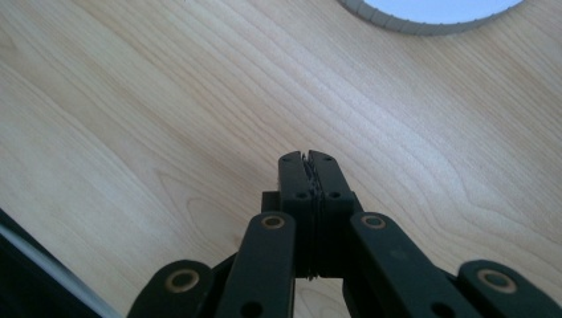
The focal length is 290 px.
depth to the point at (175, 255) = 20.3 cm
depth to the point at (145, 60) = 20.1 cm
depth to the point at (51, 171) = 20.8 cm
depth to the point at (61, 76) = 20.6 cm
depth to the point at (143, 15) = 20.0 cm
